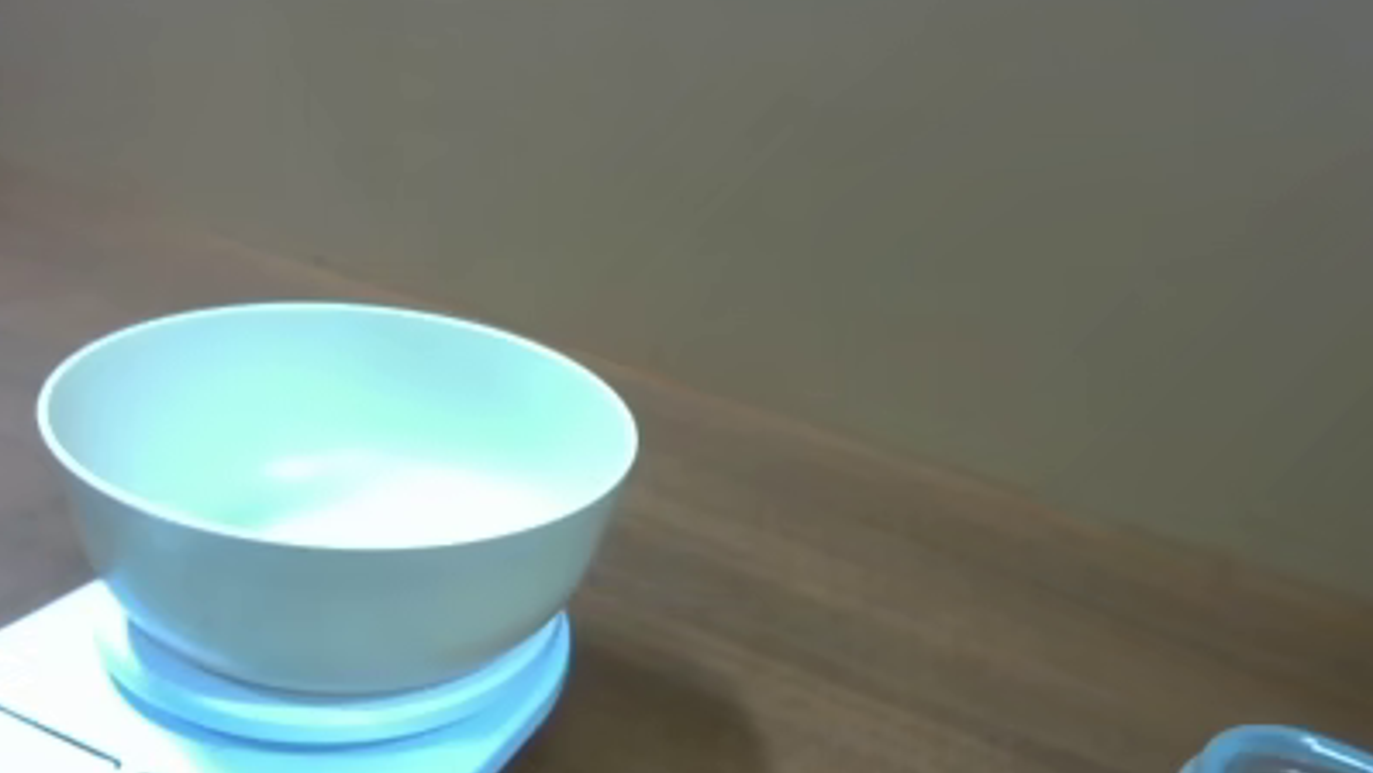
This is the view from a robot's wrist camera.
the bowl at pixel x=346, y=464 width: 13.4 centimetres
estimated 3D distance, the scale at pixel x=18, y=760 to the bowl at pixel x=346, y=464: 14.2 centimetres
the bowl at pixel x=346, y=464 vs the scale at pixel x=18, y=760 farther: The bowl
